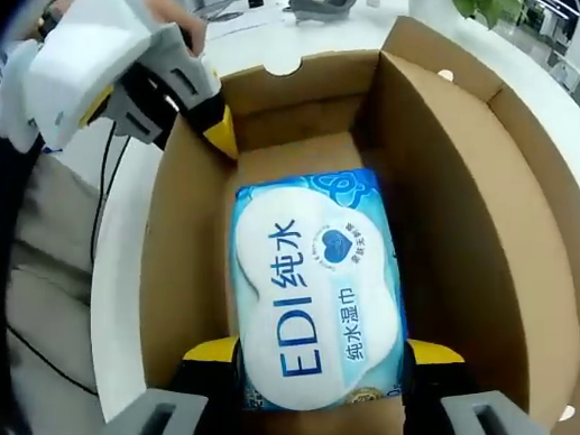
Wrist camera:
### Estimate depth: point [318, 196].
4.7 inches

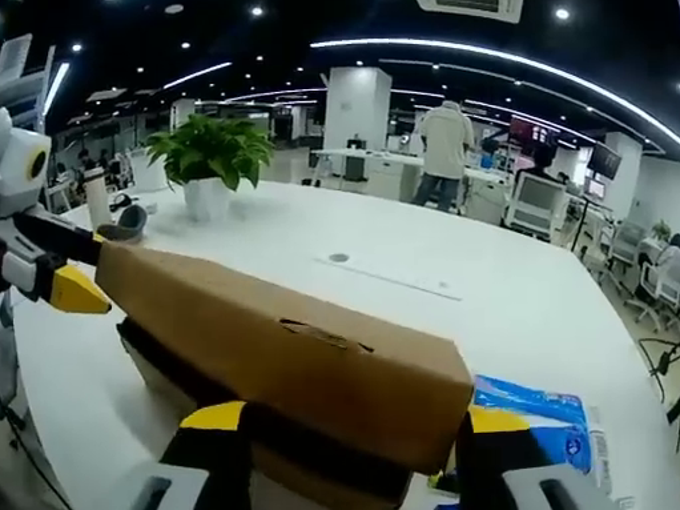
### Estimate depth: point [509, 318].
16.0 inches

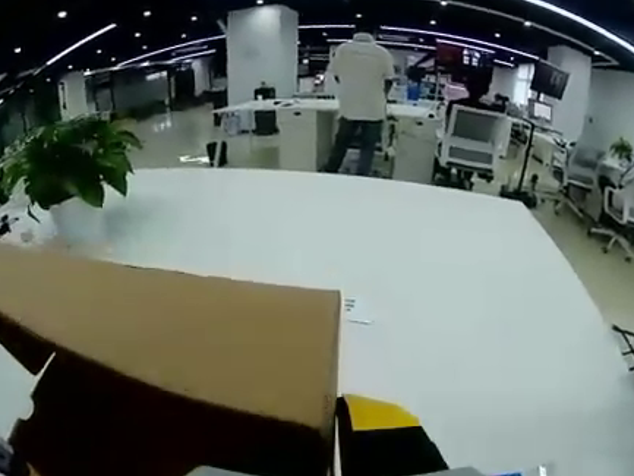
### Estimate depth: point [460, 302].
17.3 inches

